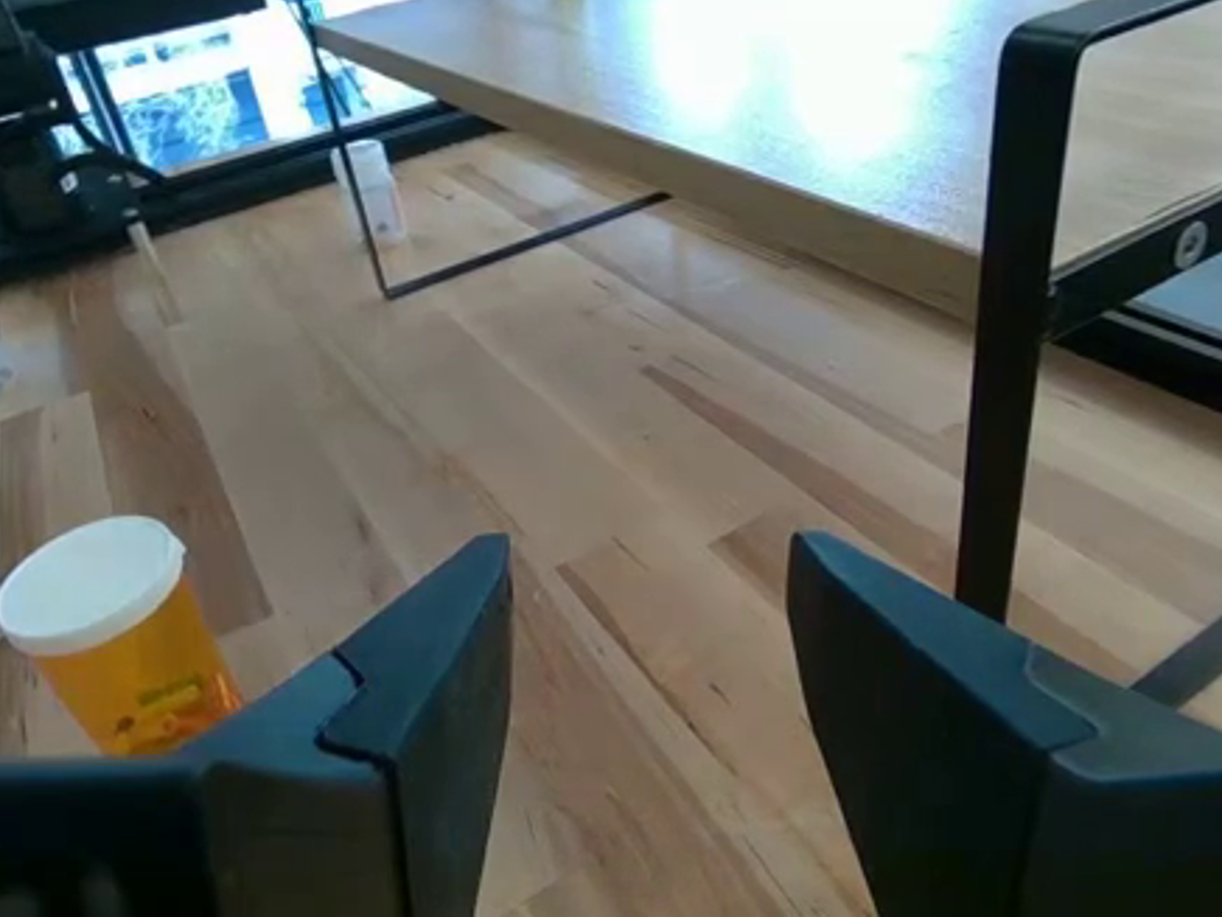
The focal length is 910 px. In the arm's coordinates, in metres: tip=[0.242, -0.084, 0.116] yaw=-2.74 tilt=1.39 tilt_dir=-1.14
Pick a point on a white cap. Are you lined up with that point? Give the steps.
White cap: pixel (91, 584)
Going straight down, the gripper lands: below the picture
Gap right in the picture ≈ -0.145 m
Gap up in the picture ≈ 0.091 m
Picture right, in the arm's axes = (cos(yaw), sin(yaw)) = (cos(-2.74), sin(-2.74)) = (-0.920, -0.391)
Picture up, in the arm's axes = (-sin(yaw), cos(yaw)) = (0.391, -0.920)
Move = gap right · picture right + gap up · picture up = -0.145 · (-0.920, -0.391) + 0.091 · (0.391, -0.920) = (0.169, -0.027) m
Goal = tip + move = (0.242, -0.084) + (0.169, -0.027) = (0.411, -0.111) m
Length of the move = √(0.169² + (-0.027)²) = 0.171 m
Lined up (within 0.02 m)? 0.171 ≥ 0.02, so no
